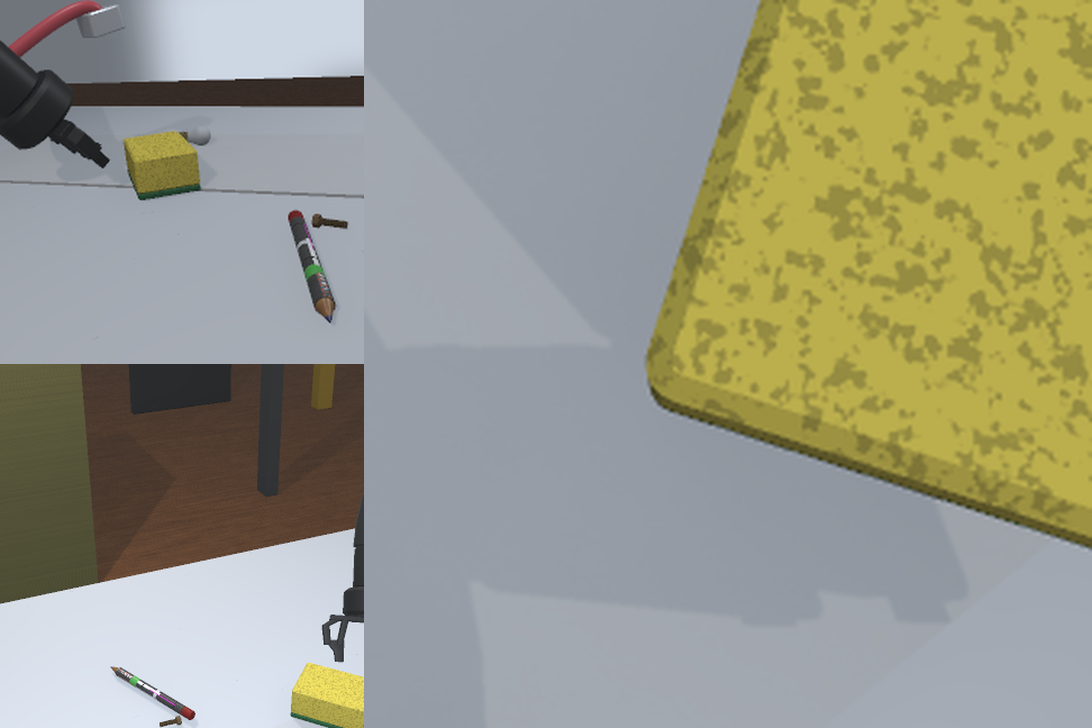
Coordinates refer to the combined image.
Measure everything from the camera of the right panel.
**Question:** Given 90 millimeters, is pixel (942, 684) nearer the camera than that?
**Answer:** No

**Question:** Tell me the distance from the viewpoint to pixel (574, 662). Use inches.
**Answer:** About 5.8 inches.

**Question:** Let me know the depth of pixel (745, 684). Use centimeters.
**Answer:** It's about 14.7 centimeters away.

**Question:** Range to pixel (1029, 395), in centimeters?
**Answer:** Pixel (1029, 395) sits about 10.9 centimeters away.

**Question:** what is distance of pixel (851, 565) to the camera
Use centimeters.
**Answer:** 14.8 centimeters.

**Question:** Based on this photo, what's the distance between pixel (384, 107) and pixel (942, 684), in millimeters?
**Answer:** Approximately 84 millimeters.

